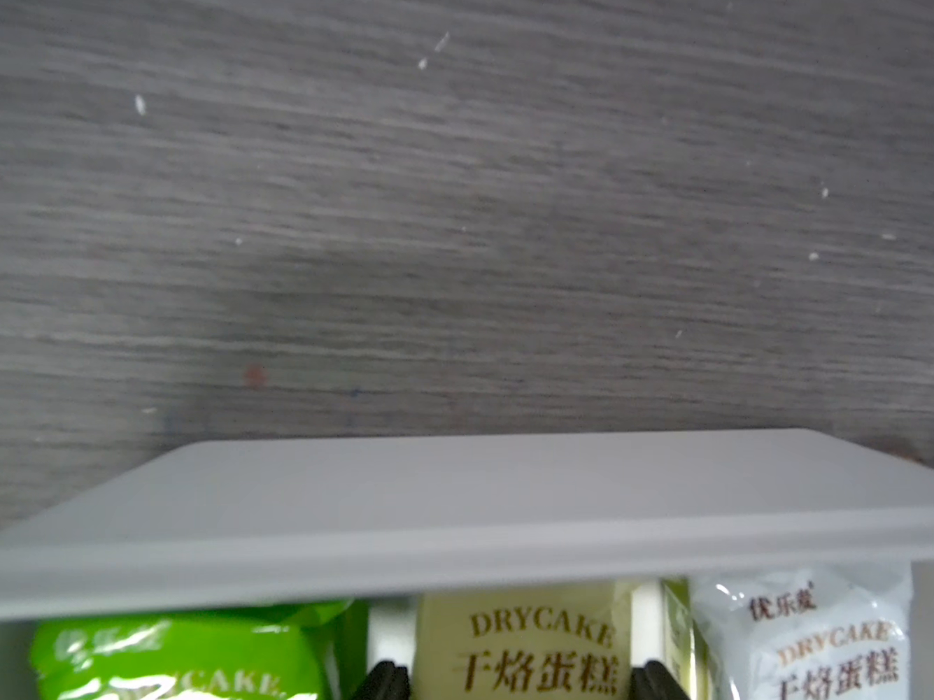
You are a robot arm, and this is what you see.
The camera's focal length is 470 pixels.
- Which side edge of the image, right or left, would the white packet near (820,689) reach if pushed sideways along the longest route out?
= left
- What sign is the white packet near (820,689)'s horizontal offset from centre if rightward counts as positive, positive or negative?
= positive
